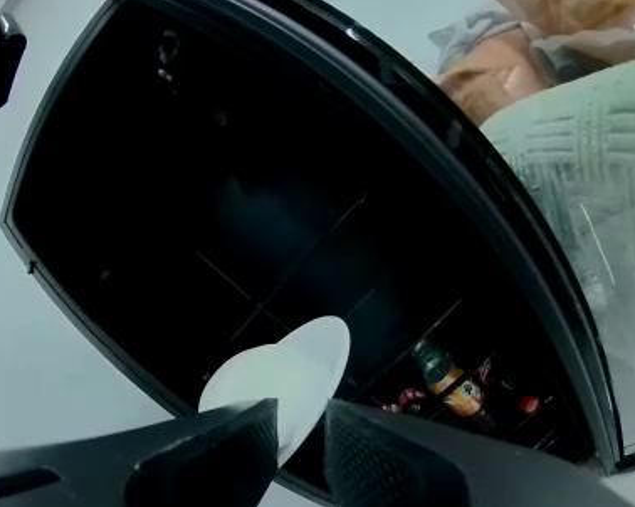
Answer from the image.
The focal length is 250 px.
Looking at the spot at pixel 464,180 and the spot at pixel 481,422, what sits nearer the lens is the spot at pixel 464,180.
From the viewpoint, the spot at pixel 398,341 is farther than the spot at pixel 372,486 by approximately 0.436 metres.
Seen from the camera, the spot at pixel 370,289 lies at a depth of 0.500 metres.
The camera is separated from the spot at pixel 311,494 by 0.250 metres.
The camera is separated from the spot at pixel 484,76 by 0.391 metres.
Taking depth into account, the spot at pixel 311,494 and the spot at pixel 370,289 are 0.365 metres apart.
